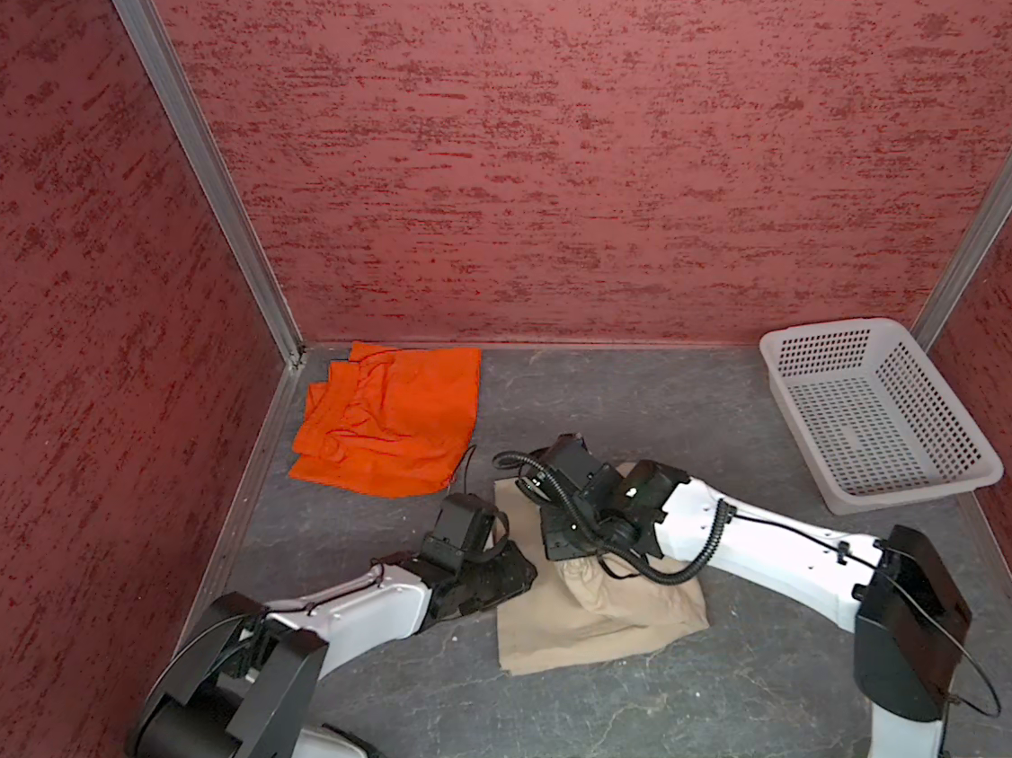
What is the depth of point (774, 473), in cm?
106.7
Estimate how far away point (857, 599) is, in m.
0.474
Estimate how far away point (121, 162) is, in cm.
80.6
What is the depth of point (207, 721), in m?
0.441
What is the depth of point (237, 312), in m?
1.103
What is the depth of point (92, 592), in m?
0.756
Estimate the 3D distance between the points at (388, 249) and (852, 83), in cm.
74.6
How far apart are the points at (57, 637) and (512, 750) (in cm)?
52.2
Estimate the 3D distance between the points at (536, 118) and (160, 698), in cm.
80.5
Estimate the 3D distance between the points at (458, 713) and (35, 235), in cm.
71.7
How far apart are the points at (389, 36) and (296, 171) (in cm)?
26.7
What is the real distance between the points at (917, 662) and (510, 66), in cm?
82.4
